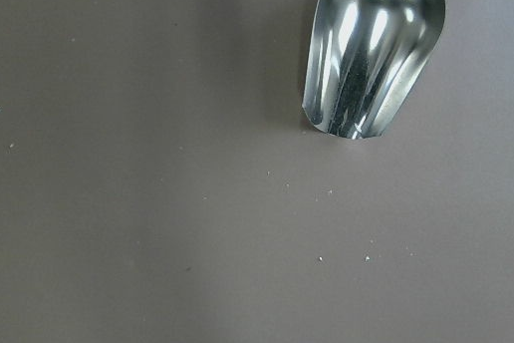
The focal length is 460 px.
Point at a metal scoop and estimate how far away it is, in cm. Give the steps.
Position in the image: (381, 10)
Edges: (319, 0), (442, 24)
Apparent size = √((442 − 319)² + (24 − 0)²) = 125 px
Physical size ≈ 9.5 cm
Depth = focal length × physical size / apparent size = 460 × 9.5 / 125 = 35.0 cm
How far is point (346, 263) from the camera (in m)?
0.382
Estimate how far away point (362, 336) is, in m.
0.385
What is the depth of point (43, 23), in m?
0.349
